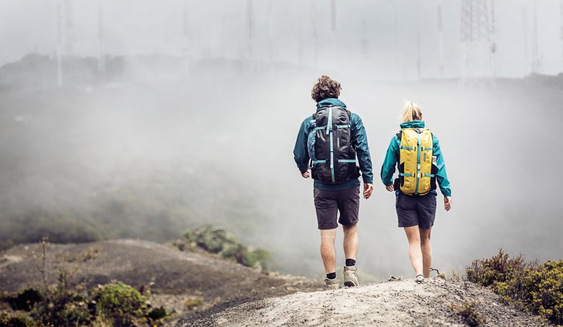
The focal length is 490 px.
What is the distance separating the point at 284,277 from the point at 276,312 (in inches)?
319

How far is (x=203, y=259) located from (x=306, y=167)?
516 inches

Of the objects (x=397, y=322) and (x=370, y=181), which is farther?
(x=370, y=181)

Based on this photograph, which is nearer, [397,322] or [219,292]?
[397,322]

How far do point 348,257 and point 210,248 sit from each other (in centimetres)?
1631

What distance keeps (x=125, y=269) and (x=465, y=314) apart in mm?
14495

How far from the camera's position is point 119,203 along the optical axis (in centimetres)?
3262

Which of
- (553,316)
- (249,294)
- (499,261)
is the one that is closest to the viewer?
(553,316)

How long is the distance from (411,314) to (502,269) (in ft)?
7.97

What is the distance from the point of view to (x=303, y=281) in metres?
11.7

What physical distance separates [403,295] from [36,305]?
8616 mm

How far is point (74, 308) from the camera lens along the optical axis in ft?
32.3

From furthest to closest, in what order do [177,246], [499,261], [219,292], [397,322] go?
[177,246]
[219,292]
[499,261]
[397,322]

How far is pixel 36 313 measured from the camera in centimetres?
1016

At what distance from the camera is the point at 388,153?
19.8 feet

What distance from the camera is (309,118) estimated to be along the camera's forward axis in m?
5.97

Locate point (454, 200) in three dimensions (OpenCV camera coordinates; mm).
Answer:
(15631, 3330, 44125)

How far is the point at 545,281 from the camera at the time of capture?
5.58 meters

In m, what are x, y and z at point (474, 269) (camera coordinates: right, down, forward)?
(2.60, 1.42, 6.58)

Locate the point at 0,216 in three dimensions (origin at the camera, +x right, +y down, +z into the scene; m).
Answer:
(-15.72, 2.98, 27.38)

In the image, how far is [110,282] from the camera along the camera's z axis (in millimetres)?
15516

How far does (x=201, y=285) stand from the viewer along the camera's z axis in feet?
47.3

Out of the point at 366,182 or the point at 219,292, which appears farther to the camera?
the point at 219,292
